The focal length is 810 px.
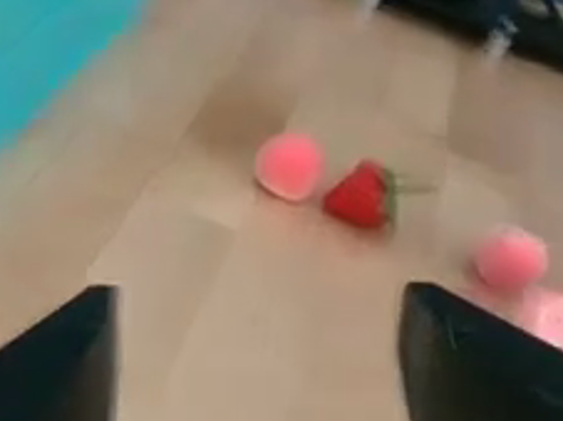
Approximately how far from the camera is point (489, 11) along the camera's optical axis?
663mm

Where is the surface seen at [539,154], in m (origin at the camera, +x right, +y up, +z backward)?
(0.163, 0.036, -0.541)

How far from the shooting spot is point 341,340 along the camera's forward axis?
0.34 meters

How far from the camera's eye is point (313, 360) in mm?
327

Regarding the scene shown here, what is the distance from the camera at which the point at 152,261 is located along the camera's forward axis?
13.30 inches

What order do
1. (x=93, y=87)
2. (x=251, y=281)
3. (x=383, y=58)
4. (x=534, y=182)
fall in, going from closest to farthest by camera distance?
(x=251, y=281) → (x=93, y=87) → (x=534, y=182) → (x=383, y=58)

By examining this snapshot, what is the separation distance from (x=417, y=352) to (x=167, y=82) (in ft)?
1.26

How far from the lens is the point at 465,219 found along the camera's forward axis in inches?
17.74

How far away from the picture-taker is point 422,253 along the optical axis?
1.350ft

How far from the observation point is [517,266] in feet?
1.30

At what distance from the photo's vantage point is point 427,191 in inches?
18.06

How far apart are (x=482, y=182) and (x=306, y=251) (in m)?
0.15

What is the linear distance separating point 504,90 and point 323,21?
0.462 feet

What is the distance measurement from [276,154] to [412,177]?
0.327ft

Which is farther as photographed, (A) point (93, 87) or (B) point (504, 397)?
(A) point (93, 87)

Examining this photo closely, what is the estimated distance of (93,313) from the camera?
3.67 inches

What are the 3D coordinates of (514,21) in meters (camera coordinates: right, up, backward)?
(0.184, 0.152, -0.668)

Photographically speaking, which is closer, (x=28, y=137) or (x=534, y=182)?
(x=28, y=137)

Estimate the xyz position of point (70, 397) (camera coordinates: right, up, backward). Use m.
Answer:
(-0.021, -0.018, -0.077)

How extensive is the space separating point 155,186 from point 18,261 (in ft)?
0.29

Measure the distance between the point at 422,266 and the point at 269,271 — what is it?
0.276 feet

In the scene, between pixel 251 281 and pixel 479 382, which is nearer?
pixel 479 382

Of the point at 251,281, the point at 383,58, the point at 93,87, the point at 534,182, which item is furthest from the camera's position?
the point at 383,58
